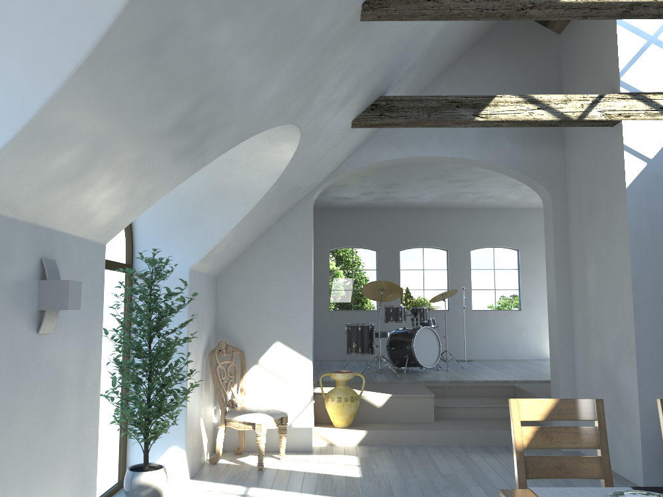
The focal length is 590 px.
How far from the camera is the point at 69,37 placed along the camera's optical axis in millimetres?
1832

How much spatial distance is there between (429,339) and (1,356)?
745cm

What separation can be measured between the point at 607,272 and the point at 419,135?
7.76ft

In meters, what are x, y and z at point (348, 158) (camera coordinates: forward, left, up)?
(6.39, -0.18, 0.98)

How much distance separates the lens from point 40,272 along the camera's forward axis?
251cm

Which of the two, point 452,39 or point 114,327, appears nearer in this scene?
point 114,327

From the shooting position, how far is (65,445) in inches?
108

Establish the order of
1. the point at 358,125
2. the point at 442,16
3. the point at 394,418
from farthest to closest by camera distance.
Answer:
1. the point at 394,418
2. the point at 358,125
3. the point at 442,16

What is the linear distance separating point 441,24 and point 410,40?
452 millimetres

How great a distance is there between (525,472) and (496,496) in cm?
198

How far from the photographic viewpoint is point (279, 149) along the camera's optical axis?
4550 millimetres

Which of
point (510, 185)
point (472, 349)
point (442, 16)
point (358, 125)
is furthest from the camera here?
point (472, 349)

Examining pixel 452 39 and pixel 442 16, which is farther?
pixel 452 39

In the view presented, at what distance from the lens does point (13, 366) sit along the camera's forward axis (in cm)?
230

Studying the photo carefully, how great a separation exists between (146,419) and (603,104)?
4585 millimetres

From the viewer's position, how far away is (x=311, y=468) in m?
5.40

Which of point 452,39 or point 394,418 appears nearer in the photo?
point 452,39

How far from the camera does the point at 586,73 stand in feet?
19.1

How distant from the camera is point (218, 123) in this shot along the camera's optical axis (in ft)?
9.98

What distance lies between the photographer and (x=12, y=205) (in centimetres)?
222

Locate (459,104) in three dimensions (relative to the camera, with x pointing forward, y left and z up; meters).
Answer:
(5.15, -1.12, 1.27)

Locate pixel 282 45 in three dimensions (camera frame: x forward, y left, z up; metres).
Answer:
(2.85, 0.24, 0.99)

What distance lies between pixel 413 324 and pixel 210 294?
4.69m
